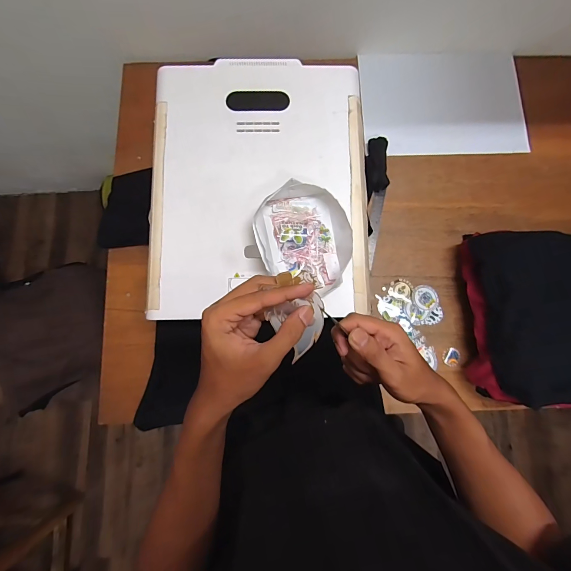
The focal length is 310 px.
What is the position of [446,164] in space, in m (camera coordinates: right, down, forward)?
(0.402, -0.304, 0.786)

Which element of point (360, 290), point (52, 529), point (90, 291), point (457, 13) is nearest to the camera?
point (360, 290)

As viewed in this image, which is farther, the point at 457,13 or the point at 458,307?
the point at 457,13

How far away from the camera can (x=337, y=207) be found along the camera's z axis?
54.0cm

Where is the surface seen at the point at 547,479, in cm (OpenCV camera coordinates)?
(117.6, 87.1, 140.8)

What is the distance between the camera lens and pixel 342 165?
1.948 feet

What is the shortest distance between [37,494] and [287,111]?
173.4cm

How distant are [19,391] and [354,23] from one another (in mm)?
1483

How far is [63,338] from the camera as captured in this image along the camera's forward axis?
98.9 centimetres

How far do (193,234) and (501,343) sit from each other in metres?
0.643

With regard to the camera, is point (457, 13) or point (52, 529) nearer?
point (457, 13)

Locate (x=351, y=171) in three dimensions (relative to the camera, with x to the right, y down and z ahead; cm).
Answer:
(12.6, -21.7, 59.5)

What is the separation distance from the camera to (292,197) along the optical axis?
1.883 feet

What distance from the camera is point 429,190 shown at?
2.546 feet

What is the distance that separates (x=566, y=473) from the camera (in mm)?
1406

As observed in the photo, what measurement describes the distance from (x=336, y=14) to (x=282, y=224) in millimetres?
804

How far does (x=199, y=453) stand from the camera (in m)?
0.294

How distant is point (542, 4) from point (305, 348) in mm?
1057

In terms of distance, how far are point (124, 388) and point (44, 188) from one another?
1556 mm

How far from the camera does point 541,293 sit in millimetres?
728

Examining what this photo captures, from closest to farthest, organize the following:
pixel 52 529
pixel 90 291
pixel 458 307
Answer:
pixel 458 307, pixel 90 291, pixel 52 529

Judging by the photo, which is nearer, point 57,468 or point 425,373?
point 425,373

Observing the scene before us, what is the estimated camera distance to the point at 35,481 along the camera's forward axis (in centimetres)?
132.5
